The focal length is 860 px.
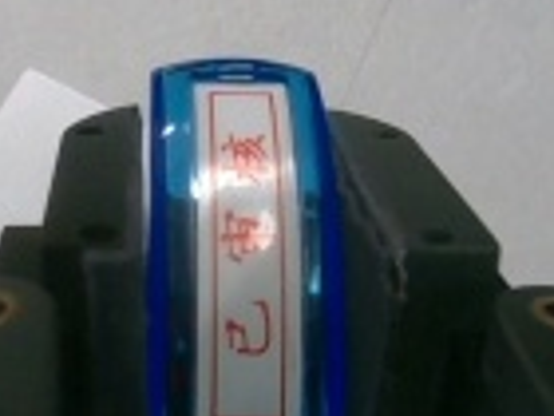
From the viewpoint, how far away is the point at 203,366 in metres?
0.087

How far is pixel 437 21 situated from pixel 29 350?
17.7 cm

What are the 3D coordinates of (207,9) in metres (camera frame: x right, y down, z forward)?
(-0.017, -0.047, 0.210)

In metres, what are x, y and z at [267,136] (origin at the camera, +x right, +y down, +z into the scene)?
(-0.001, -0.007, 0.089)

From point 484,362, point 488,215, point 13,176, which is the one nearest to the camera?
point 484,362

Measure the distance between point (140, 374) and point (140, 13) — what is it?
0.136 m

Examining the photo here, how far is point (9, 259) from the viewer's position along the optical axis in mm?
88

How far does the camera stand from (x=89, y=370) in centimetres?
8.4

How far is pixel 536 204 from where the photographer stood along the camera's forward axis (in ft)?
0.684

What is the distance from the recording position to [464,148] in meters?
0.211

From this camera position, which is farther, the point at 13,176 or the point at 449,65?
the point at 449,65

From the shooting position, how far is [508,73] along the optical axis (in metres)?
0.225

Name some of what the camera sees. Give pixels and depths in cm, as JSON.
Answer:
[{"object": "stamp", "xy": [243, 275], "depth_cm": 8.6}]

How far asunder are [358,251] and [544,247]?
123 mm

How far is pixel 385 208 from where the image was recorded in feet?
0.299

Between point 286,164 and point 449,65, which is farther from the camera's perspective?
point 449,65

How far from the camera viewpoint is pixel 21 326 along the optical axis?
73mm
